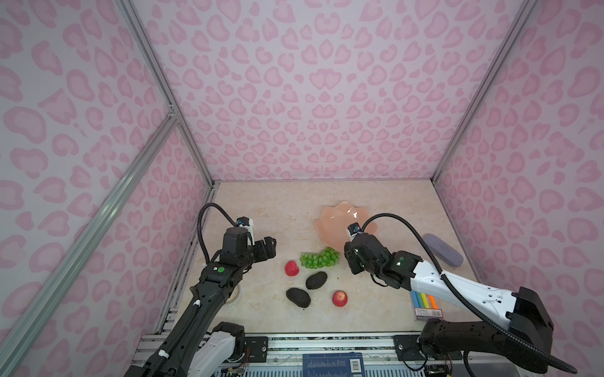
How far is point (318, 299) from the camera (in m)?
0.850
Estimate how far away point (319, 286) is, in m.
0.867
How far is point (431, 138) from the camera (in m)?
1.080
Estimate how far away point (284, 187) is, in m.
1.210
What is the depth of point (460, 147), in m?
1.061
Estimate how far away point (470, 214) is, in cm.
101.4
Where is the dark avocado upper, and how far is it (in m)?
(315, 281), 0.849 m
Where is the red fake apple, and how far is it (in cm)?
(339, 298), 81.2 cm
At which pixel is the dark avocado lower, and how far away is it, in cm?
(300, 298), 80.7 cm
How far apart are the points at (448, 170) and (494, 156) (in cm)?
28.5
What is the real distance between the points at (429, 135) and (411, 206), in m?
0.335
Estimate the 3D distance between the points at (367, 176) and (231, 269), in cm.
90.0
